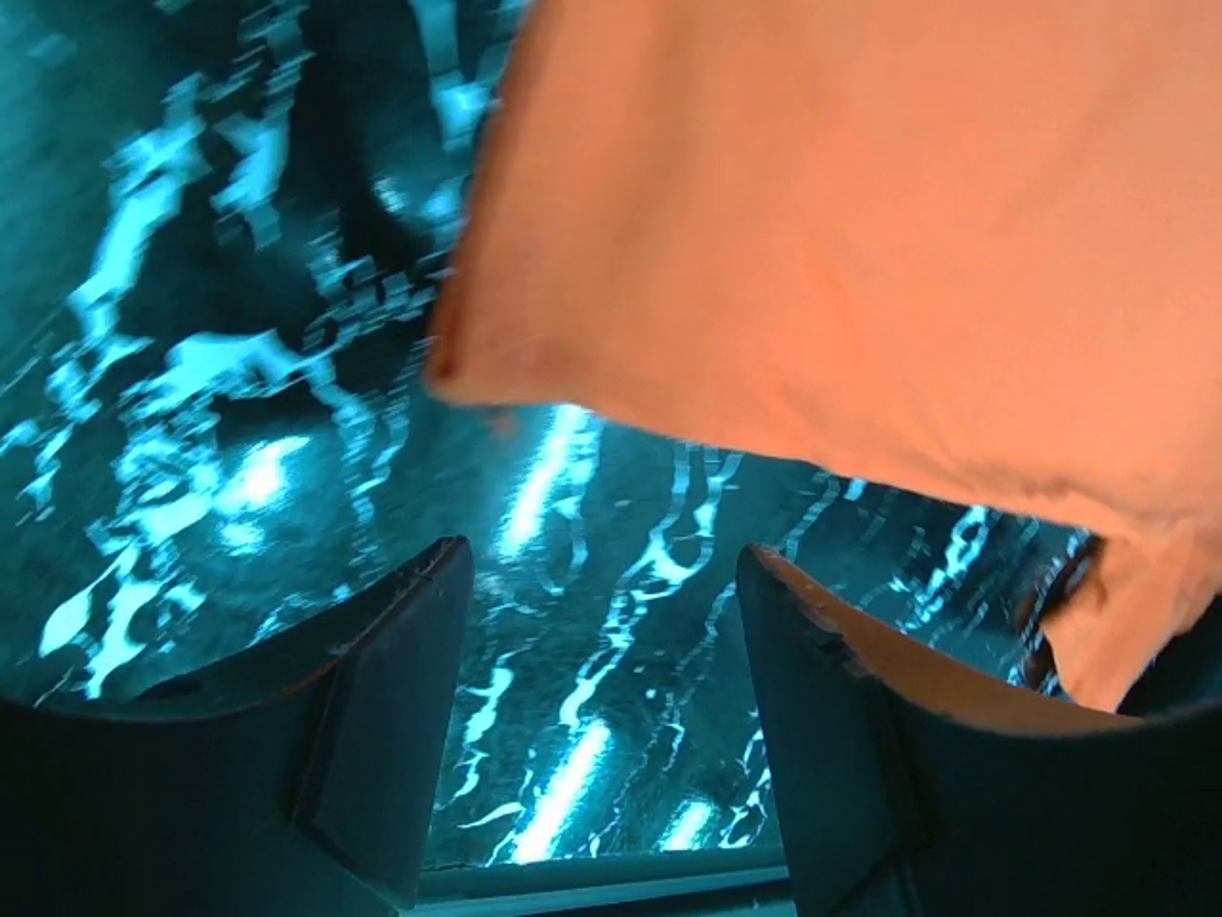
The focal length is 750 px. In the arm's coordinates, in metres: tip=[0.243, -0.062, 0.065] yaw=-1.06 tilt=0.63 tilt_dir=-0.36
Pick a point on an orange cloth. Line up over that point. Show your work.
Orange cloth: at (898, 243)
Where the gripper would land: (500, 449)
Error right in the picture ~ 0.125 m
Error up in the picture ~ 0.045 m
Picture right, in the arm's axes = (cos(yaw), sin(yaw)) = (cos(-1.06), sin(-1.06)) = (0.489, -0.872)
Picture up, in the arm's axes = (-sin(yaw), cos(yaw)) = (0.872, 0.489)
Move = error right * picture right + error up * picture up = 0.125 * (0.489, -0.872) + 0.045 * (0.872, 0.489) = (0.100, -0.087) m
Goal = tip + move = (0.243, -0.062) + (0.100, -0.087) = (0.343, -0.149) m
Length of the move = sqrt(0.100**2 + (-0.087)**2) = 0.133 m
Lined up before moving (within 0.02 m)? 0.133 >= 0.02, so no
